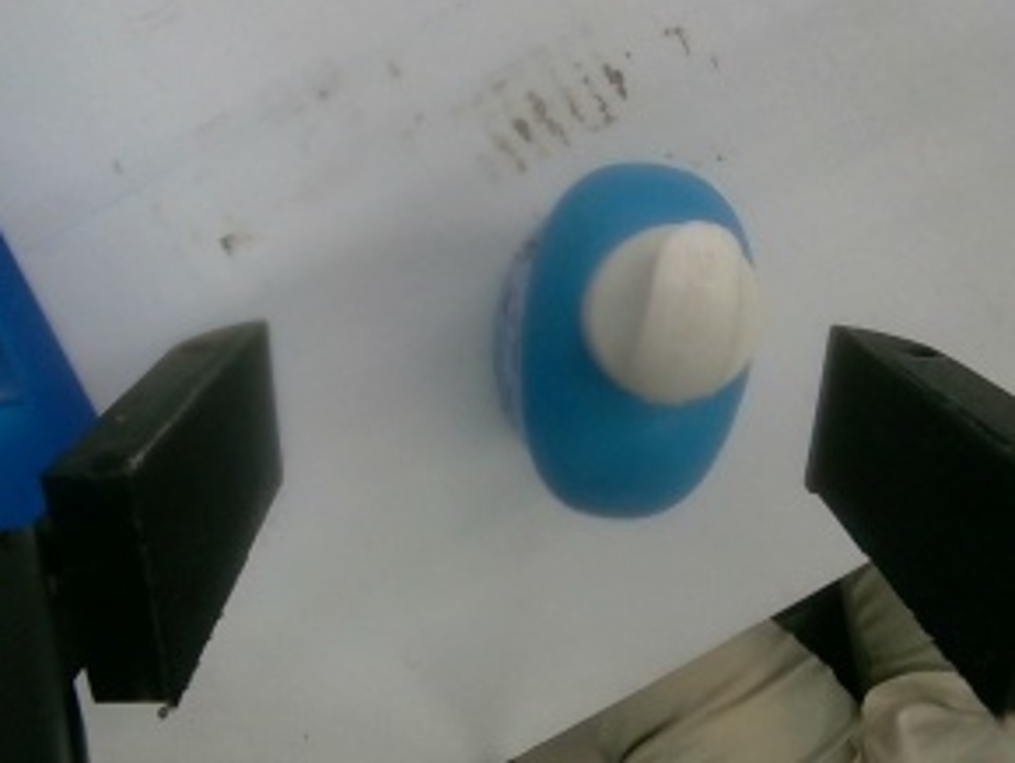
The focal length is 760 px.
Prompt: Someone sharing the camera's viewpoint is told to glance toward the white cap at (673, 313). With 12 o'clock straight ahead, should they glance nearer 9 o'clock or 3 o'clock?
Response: 3 o'clock.

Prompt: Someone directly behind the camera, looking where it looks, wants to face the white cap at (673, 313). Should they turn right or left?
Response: Right.

